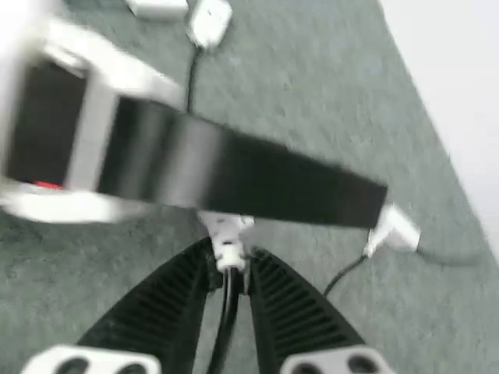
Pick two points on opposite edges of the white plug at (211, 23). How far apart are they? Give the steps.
Real span ≈ 3.6 cm
Edge pixels: (192, 16), (226, 29)
Span in pixels = √((226 - 192)² + (29 - 16)²) = 36 px
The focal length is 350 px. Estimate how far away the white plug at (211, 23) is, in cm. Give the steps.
Distance = focal length × real span / span in pixels = 350 × 3.6 / 36 = 35.0 cm
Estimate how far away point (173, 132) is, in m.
0.073
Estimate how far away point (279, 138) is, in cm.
36.4
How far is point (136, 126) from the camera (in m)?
0.075
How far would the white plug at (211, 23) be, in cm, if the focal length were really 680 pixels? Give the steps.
Distance = focal length × real span / span in pixels = 680 × 3.6 / 36 = 68.0 cm
